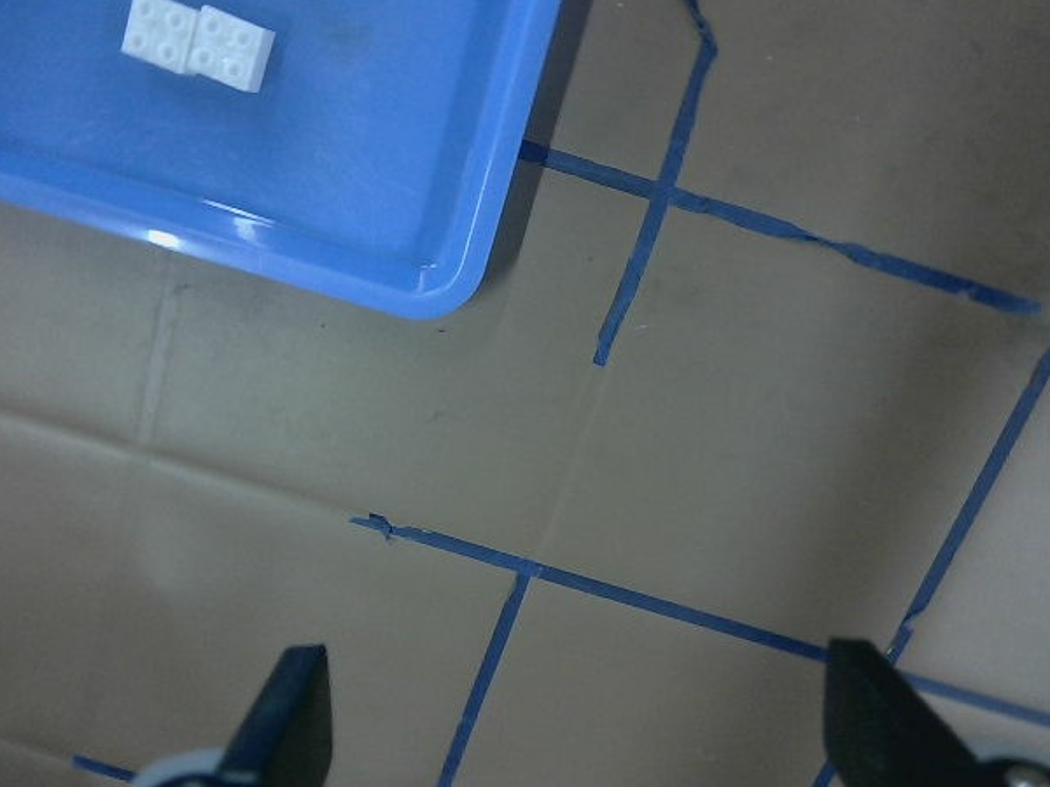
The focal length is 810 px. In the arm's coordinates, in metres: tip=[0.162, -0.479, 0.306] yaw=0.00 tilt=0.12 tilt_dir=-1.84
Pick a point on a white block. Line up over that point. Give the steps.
White block: at (231, 48)
Where the gripper would land: (552, 346)
Gap right in the picture ~ -0.158 m
Gap up in the picture ~ 0.160 m
Picture right, in the arm's axes = (cos(yaw), sin(yaw)) = (cos(0.00), sin(0.00)) = (1.000, 0.000)
Picture up, in the arm's axes = (-sin(yaw), cos(yaw)) = (0.000, 1.000)
Move = gap right * picture right + gap up * picture up = -0.158 * (1.000, 0.000) + 0.160 * (0.000, 1.000) = (-0.158, 0.160) m
Goal = tip + move = (0.162, -0.479) + (-0.158, 0.160) = (0.004, -0.319) m
Distance to move = sqrt((-0.158)**2 + 0.160**2) = 0.225 m
Lined up already (within 0.02 m)? 0.225 >= 0.02, so no
